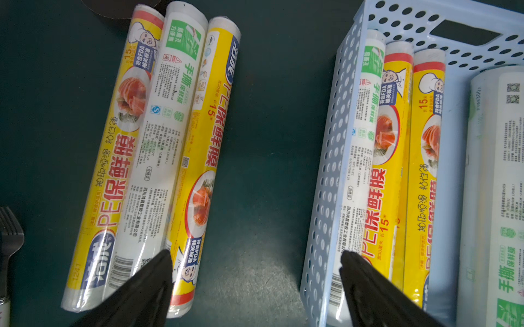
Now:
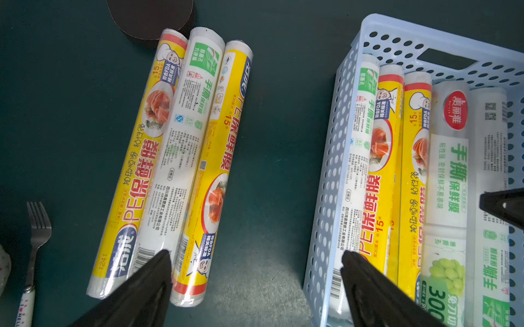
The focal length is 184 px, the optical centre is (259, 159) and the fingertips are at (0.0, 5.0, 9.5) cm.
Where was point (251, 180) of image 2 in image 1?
[242, 177]
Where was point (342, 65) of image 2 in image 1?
[343, 43]
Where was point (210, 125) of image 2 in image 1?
[193, 116]
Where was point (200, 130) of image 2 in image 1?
[181, 123]
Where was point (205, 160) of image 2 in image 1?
[187, 157]
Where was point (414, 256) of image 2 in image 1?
[422, 257]
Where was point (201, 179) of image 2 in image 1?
[183, 178]
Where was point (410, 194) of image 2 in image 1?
[418, 189]
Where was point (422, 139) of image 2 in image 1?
[433, 127]
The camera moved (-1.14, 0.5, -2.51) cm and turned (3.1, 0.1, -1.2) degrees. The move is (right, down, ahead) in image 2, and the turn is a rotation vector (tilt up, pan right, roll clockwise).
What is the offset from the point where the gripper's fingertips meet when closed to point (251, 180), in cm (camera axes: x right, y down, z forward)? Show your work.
Same point in image 1: (242, 177)
Lens distortion: small
Without the rotation = (242, 177) rotated by (-3.1, -0.1, 1.2) degrees = (241, 187)
Parallax in x = 241 - 251 = -10 px
Pixels from centre = 241 - 259 = -18 px
Depth = (focal length · move right - pixels from centre · move ahead) / parallax = (184 · (-1.14) - (-18) · (-2.51)) / (-10) = (-209.76 - 45.18) / (-10) = -254.94 / (-10) = 25.5 cm
Right of the camera = (x - centre x) · depth / focal length = (251 - 259) · 25.5 / 184 = -1.1 cm
Down from the camera = (y - centre y) · depth / focal length = (180 - 159) · 25.5 / 184 = 2.9 cm
Offset = (right, down, depth) - fingertips = (-1.1, 2.9, 25.5) - (0.0, 5.0, 9.5) = (-1.1, -2.1, 16.0) cm
Would closing now pinch that exact spot? no
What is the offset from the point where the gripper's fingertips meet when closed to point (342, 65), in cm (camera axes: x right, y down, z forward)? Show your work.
Same point in image 1: (343, 43)
Lens distortion: small
Without the rotation = (343, 43) rotated by (-3.1, -0.1, 1.2) degrees = (342, 58)
Parallax in y = 58 - 65 = -7 px, too small to triangulate
Estimated depth ≈ 25.5 cm
Right of the camera ≈ 11.5 cm
Down from the camera ≈ -12.3 cm
Offset = (right, down, depth) - fingertips = (11.5, -12.3, 25.5) - (0.0, 5.0, 9.5) = (11.5, -17.3, 16.0) cm
Would closing now pinch that exact spot? no
